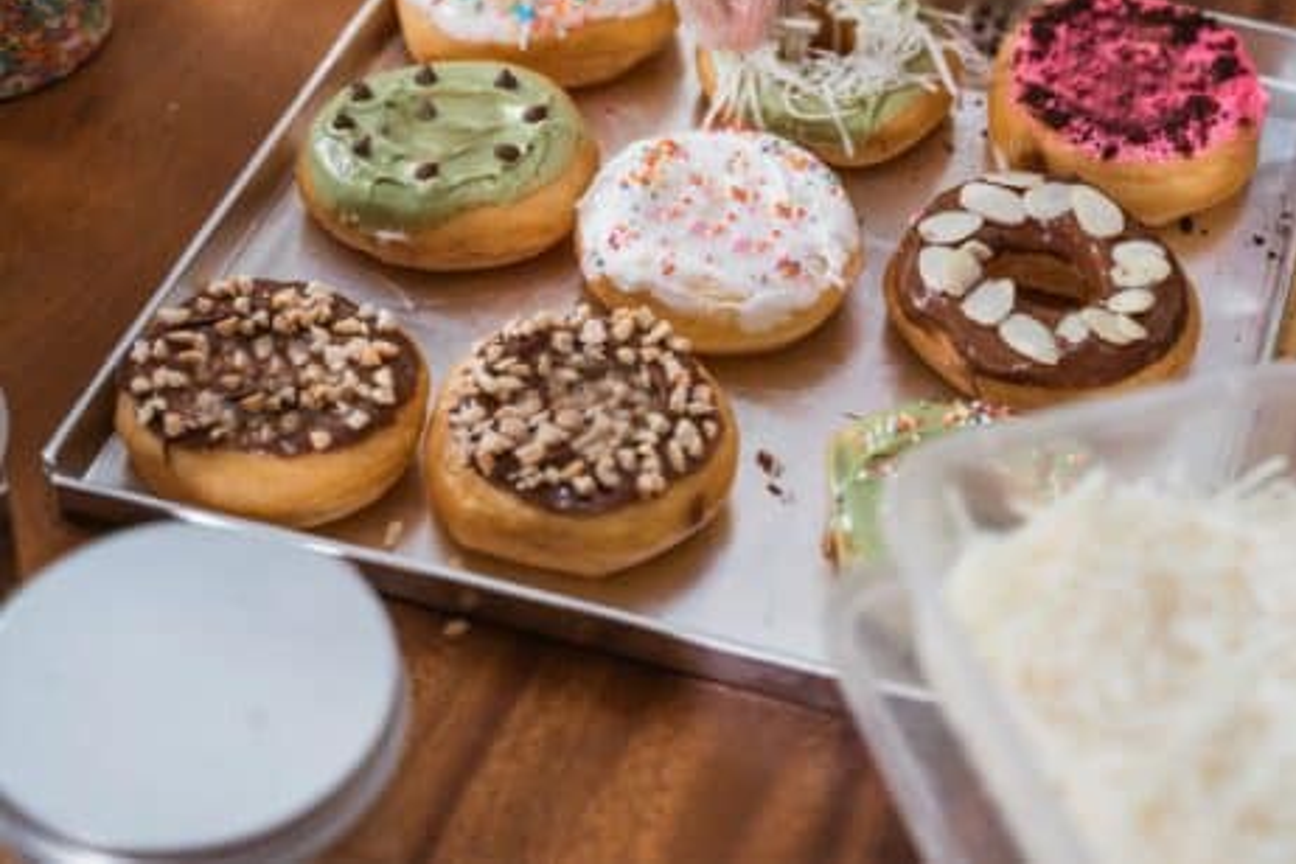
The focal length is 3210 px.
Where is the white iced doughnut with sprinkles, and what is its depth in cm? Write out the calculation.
Pixel: (722, 237)
Opposite edges: (579, 214), (859, 262)
Apparent size = √((859 - 579)² + (262 - 214)²) = 284 px
True size ≈ 8.2 cm
Depth = focal length × true size / apparent size = 3210 × 8.2 / 284 = 92.7 cm
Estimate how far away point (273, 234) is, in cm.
95.0
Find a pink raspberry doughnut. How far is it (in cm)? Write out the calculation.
Pixel: (1129, 102)
Opposite edges: (997, 63), (1258, 138)
Apparent size = √((1258 - 997)² + (138 - 63)²) = 272 px
True size ≈ 8.3 cm
Depth = focal length × true size / apparent size = 3210 × 8.3 / 272 = 98.0 cm
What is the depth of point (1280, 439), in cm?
71.2
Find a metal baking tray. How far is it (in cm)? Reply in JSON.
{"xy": [775, 399], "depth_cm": 91.4}
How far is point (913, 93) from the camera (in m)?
0.99
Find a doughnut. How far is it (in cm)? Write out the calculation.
Pixel: (270, 402)
Opposite edges: (119, 396), (424, 405)
Apparent size = √((424 - 119)² + (405 - 396)²) = 305 px
True size ≈ 8.1 cm
Depth = focal length × true size / apparent size = 3210 × 8.1 / 305 = 85.2 cm
